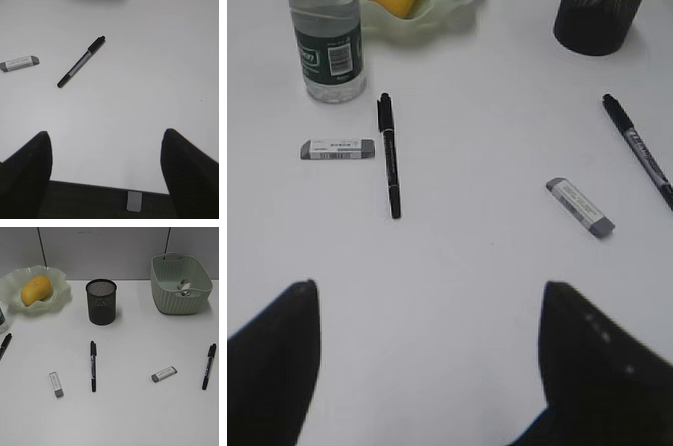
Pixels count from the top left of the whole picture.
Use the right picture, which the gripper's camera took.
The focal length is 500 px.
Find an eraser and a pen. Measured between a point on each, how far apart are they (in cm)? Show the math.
Eraser: pixel (335, 149), depth ≈ 44.1 cm
Pen: pixel (390, 153), depth ≈ 44.1 cm
Gap across the image ≈ 4.9 cm
Depth gap = 44.1 - 44.1 = 0.0 cm
Distance = √(gap across the image² + depth gap²) = √(4.9² + 0.0²) = 4.9 cm
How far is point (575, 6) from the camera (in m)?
0.52
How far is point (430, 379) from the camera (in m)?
0.34
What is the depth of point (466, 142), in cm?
46.5
